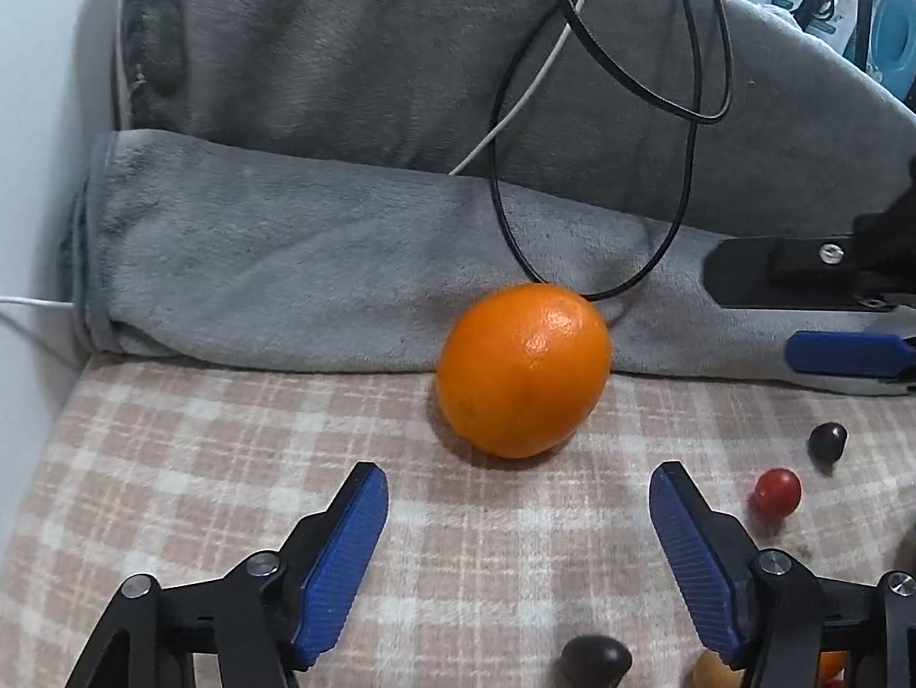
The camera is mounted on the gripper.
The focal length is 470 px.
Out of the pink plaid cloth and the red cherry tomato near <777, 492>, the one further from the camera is the red cherry tomato.
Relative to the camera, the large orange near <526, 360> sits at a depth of 165 millimeters.
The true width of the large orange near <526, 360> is 62 millimeters.
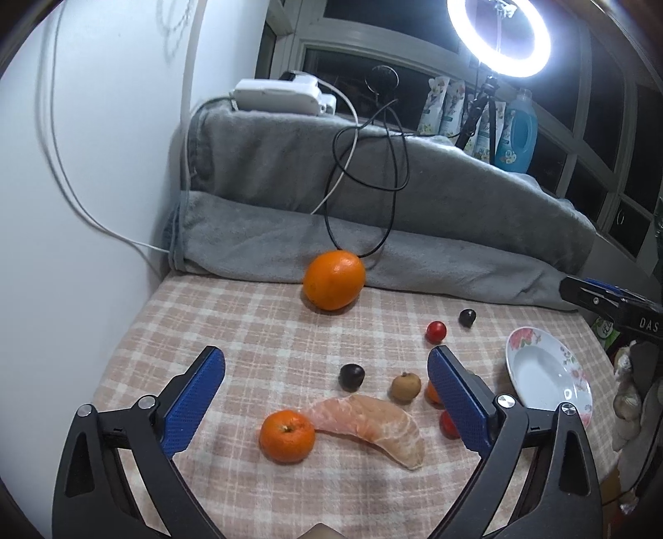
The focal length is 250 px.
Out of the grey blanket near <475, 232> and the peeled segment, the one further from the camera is the grey blanket.
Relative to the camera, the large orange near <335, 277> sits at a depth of 272 millimeters.
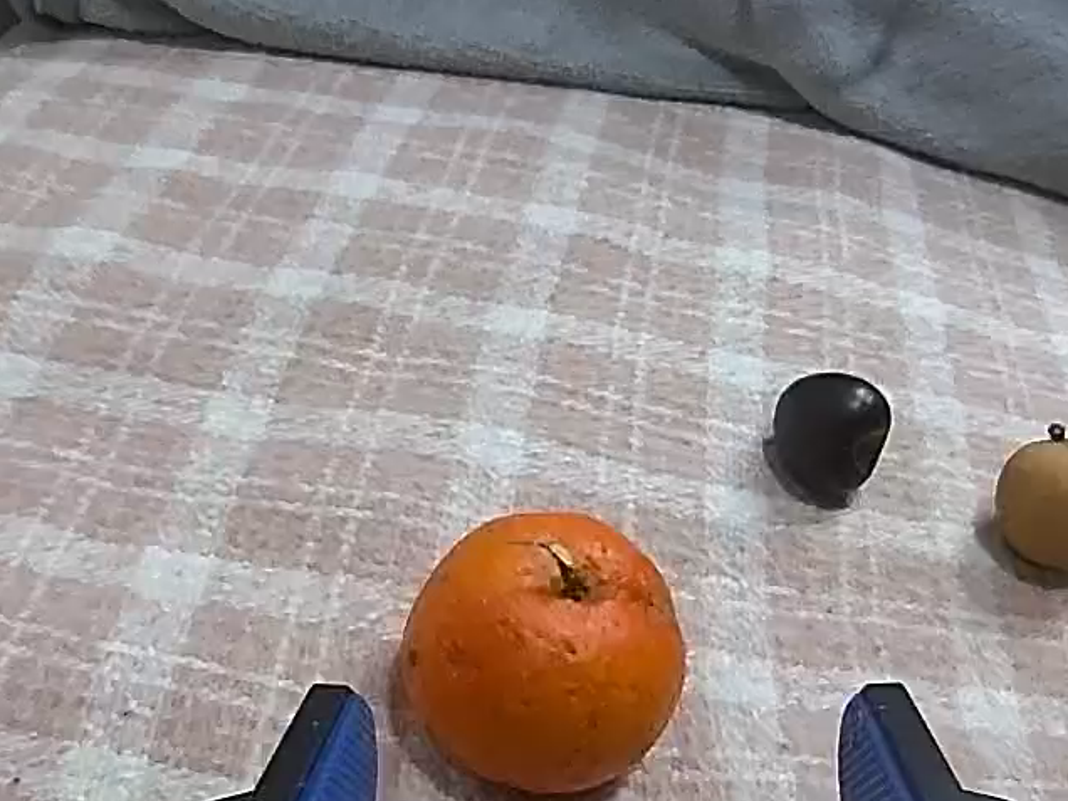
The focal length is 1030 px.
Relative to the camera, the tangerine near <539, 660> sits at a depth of 131 millimeters.
